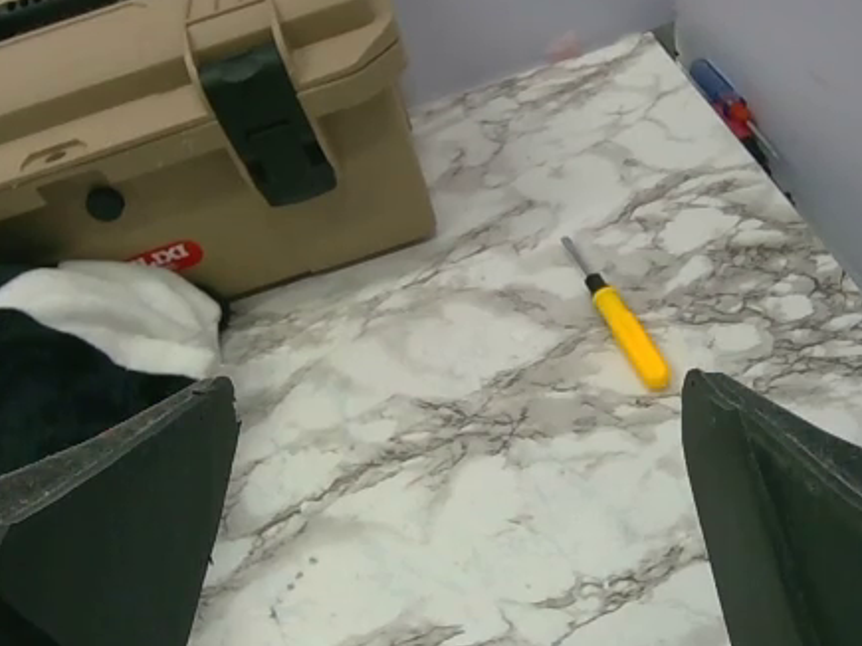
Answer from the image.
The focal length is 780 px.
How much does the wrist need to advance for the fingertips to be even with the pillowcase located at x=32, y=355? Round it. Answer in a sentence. The fingertips would draw level with the pillowcase located at x=32, y=355 after a forward move of 0.17 meters.
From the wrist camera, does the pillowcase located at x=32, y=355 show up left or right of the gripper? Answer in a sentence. Horizontally, the pillowcase located at x=32, y=355 is offset from the gripper to the left.
